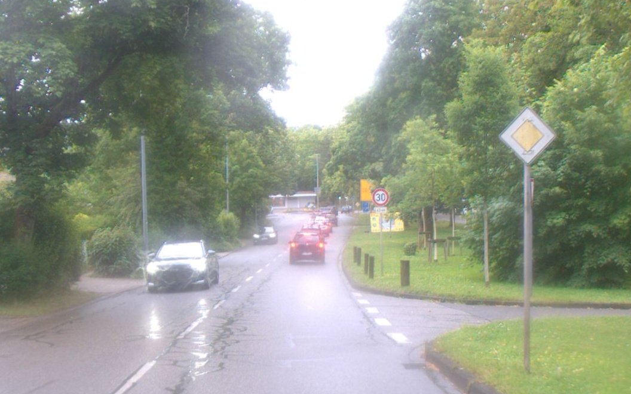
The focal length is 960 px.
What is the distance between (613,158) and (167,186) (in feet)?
71.5

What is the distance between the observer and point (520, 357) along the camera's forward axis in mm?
10902

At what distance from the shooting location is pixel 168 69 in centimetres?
2143

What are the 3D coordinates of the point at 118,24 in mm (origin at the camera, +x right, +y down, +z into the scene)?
(-4204, -3508, 20608)

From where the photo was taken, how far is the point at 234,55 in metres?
22.4

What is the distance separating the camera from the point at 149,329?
16.3 metres

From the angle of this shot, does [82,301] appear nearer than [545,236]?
Yes

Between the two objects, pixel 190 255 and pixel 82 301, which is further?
pixel 190 255

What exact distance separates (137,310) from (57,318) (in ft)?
5.93

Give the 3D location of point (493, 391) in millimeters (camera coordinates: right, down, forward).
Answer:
(1671, 1739, 9031)

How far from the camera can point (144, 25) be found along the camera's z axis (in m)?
20.9

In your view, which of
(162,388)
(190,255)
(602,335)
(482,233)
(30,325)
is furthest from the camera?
(482,233)

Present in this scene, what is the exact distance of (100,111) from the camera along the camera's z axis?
29137mm

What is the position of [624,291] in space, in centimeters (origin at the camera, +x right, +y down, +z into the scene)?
(852, 248, 2681)

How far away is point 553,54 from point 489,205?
2214 centimetres

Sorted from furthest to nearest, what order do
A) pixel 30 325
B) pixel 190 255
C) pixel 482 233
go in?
pixel 482 233 → pixel 190 255 → pixel 30 325

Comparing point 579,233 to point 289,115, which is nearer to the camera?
point 579,233

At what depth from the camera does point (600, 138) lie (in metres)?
29.8

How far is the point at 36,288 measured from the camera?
22444mm

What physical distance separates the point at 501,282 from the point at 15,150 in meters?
14.1

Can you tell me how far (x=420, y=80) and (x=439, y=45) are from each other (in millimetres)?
4708

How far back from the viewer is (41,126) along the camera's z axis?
89.9 feet

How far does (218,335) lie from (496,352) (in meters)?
5.26
